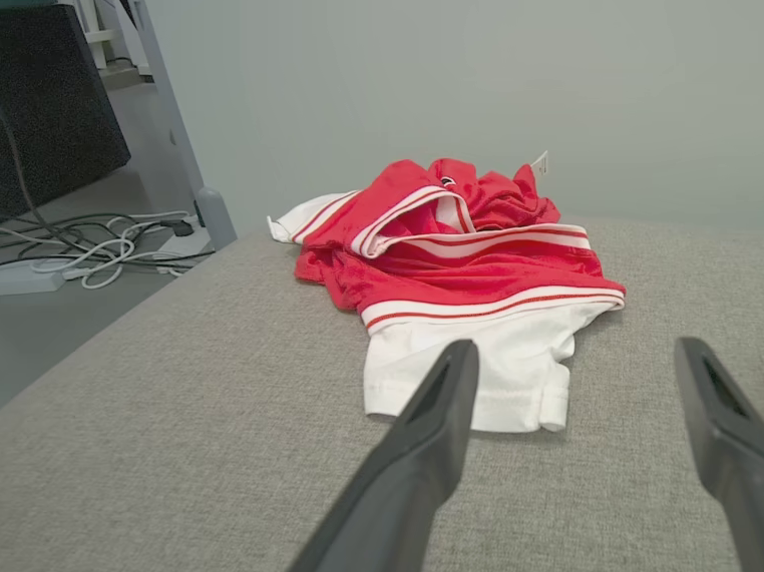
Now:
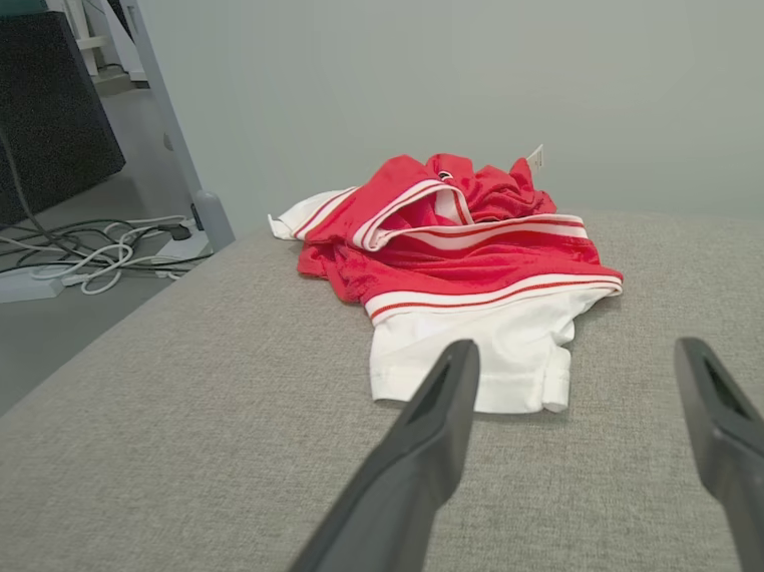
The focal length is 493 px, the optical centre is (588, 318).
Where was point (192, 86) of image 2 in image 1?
[197, 83]
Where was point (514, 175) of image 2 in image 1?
[518, 182]
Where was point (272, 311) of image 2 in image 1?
[267, 316]
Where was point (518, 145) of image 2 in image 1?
[523, 150]
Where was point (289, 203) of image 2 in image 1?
[289, 205]
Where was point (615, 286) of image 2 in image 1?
[617, 299]
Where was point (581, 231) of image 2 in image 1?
[583, 242]
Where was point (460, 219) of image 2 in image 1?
[462, 227]
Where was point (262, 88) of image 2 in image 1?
[267, 87]
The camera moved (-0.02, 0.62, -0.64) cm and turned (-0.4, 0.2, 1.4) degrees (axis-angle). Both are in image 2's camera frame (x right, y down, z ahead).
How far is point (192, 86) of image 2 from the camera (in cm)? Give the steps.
In image 1: (197, 83)
Lens distortion: too large to triangulate
Estimated depth ≈ 68.6 cm
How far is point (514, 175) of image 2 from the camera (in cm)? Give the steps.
In image 1: (518, 182)
Lens distortion: small
Corrected for the turn = (518, 182) rotated by (0.4, -0.2, -1.4) degrees = (513, 180)
Disparity in y = 180 − 175 = 5 px, too small to triangulate
Estimated depth ≈ 45.1 cm
